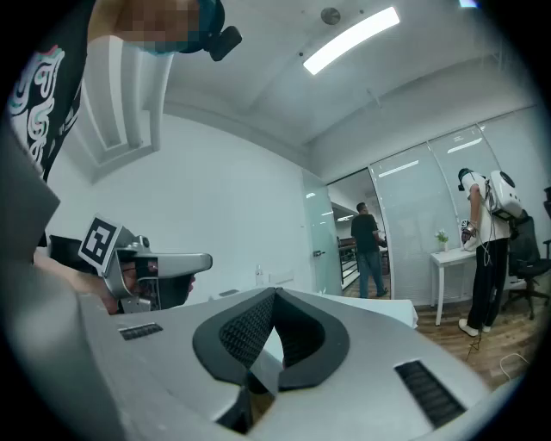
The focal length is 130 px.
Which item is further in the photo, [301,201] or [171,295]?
[301,201]

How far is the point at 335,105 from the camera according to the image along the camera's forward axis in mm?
1749

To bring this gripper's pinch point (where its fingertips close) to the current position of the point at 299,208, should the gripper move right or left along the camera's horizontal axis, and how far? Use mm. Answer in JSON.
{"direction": "right", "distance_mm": 357}

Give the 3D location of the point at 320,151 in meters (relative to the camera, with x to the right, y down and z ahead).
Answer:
(1.033, -1.568, 2.653)

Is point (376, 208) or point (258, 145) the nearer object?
point (258, 145)

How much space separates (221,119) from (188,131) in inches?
25.09

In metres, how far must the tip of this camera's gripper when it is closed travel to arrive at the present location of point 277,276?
1.37

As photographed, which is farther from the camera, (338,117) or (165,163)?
(338,117)

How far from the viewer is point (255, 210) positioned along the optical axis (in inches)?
54.57

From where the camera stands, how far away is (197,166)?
108.8cm

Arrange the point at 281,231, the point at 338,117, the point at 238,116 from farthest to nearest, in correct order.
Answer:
the point at 338,117
the point at 238,116
the point at 281,231

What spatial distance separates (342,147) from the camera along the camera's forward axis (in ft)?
7.41

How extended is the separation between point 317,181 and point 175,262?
97.91 inches

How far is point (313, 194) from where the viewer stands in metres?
2.13

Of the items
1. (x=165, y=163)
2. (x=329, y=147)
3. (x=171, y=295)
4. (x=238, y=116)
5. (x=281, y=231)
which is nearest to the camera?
(x=171, y=295)

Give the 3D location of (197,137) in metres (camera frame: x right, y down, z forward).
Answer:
(-0.831, -0.892, 1.136)

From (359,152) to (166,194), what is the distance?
113.99 inches

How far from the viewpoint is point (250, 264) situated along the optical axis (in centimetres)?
121.0

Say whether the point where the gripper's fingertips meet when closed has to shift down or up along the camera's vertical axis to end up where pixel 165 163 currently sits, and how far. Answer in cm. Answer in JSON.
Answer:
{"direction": "up", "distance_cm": 56.4}

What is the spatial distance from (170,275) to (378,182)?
2537 millimetres

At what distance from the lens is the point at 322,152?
8.606 ft

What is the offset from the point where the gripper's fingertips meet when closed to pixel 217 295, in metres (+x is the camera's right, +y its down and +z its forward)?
(-0.477, 0.574, 0.848)

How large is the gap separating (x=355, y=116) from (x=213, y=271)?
11.387 ft

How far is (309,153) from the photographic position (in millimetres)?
2896

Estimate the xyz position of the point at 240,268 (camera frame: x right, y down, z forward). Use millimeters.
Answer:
(-318, 443, 1142)

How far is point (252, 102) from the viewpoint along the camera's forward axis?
1595 mm

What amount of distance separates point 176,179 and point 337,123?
313.7 centimetres
